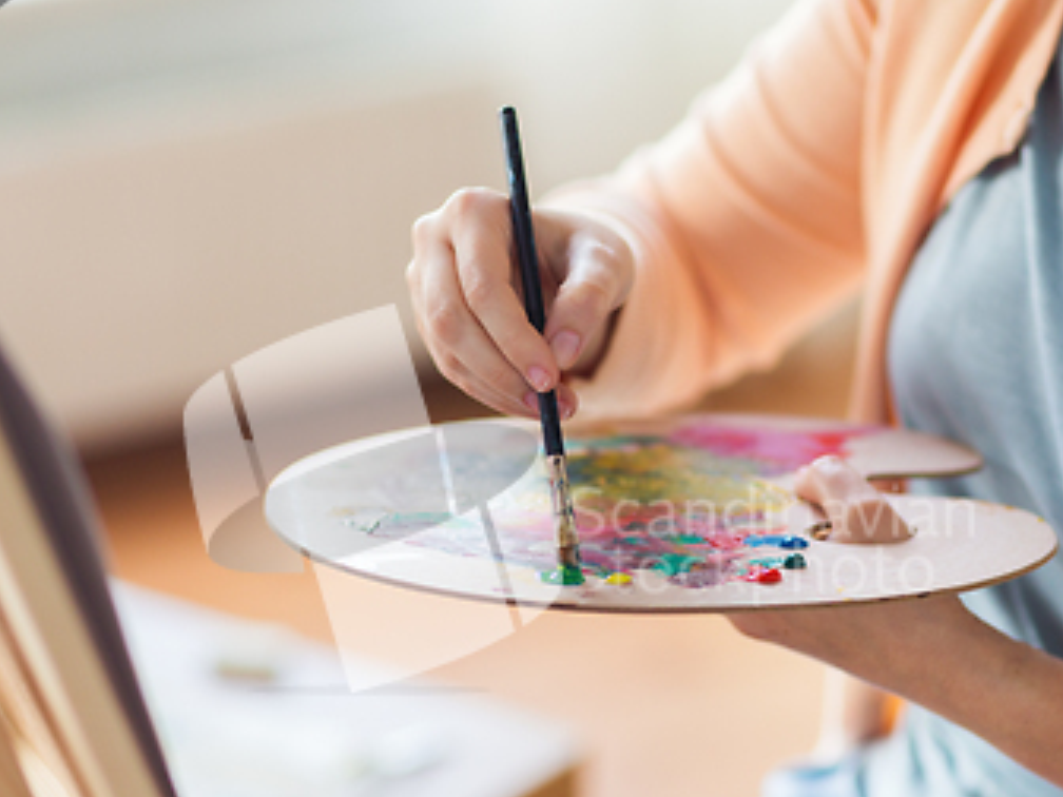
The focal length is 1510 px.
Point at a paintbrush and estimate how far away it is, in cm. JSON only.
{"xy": [539, 324], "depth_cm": 68.8}
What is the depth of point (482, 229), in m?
0.688
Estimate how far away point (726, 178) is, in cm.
100.9
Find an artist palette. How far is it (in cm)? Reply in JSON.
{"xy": [640, 517], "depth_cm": 72.9}
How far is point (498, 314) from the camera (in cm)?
66.7
